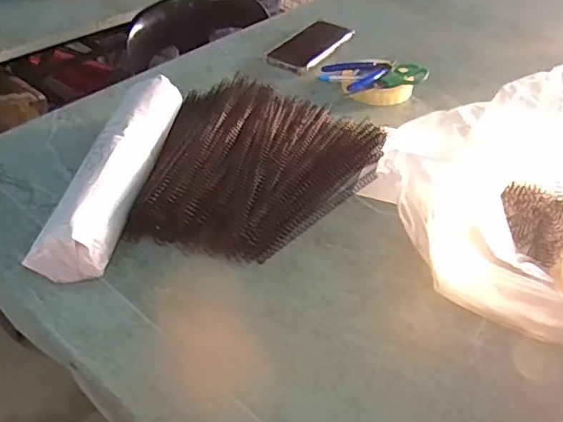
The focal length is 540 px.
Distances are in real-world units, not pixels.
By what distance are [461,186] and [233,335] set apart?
0.27 metres

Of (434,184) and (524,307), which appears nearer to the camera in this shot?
(524,307)

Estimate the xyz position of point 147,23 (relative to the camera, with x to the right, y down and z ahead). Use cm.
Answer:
(-28.2, -40.3, 118.8)

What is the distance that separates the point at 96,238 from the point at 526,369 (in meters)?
0.42

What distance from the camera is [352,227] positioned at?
1.998 feet

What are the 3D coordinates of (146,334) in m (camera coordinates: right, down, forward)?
(-0.125, 0.117, 0.516)

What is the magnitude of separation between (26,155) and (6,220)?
0.14 metres

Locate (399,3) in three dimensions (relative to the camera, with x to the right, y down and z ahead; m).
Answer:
(0.249, -0.428, 1.104)

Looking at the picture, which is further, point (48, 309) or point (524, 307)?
point (48, 309)

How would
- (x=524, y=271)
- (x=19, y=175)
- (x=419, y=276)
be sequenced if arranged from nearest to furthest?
1. (x=524, y=271)
2. (x=419, y=276)
3. (x=19, y=175)

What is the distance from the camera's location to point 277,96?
0.74 m

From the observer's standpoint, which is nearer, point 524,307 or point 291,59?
point 524,307

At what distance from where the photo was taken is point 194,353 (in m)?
0.49

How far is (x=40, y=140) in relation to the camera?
29.20 inches

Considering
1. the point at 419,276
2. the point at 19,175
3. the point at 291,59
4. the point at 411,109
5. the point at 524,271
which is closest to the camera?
the point at 524,271

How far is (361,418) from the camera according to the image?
43.8cm

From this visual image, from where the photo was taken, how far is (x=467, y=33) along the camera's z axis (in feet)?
3.30

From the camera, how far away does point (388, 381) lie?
1.527ft

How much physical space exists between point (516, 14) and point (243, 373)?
3.126 feet

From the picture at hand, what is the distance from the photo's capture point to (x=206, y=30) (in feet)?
3.98

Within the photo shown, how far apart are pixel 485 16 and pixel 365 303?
2.629 feet

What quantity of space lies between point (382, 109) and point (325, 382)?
0.46 meters

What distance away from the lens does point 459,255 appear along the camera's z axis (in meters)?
0.50
